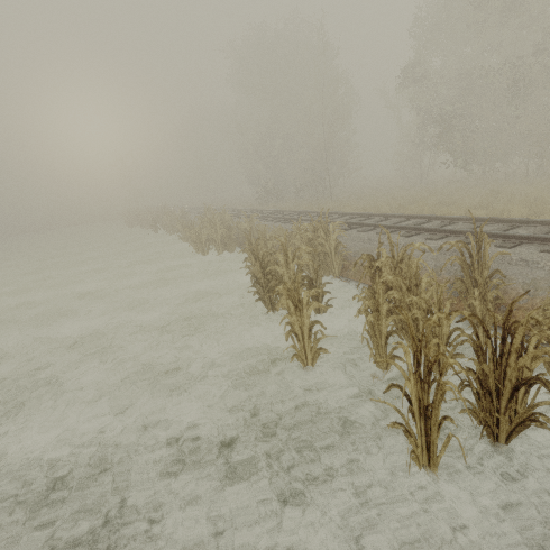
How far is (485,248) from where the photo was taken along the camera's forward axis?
5.53 metres

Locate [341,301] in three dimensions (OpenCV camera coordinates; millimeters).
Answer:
(1678, 671, 8737)

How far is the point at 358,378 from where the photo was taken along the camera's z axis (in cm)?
544

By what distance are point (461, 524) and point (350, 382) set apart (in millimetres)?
2575

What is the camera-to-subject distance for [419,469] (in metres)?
3.58

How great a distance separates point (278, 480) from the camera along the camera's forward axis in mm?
3874

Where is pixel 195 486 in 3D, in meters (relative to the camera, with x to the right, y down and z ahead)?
(-0.88, 2.40, 4.03)

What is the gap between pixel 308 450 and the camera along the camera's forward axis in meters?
4.22

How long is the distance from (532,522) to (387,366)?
98.6 inches

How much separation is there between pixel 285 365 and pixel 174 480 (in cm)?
266

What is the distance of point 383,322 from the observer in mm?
4906

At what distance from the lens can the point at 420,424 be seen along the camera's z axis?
10.7ft

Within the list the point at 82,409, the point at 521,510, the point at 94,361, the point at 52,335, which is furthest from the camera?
the point at 52,335

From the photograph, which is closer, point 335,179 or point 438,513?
point 438,513

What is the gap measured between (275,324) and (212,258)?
937cm

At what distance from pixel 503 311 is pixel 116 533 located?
6.28m

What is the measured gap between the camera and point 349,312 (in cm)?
801

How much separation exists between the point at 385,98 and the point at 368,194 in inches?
426

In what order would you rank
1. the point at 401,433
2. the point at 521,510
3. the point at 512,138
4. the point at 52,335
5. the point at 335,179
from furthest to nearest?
the point at 335,179 → the point at 512,138 → the point at 52,335 → the point at 401,433 → the point at 521,510

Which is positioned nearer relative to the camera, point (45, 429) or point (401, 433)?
point (401, 433)
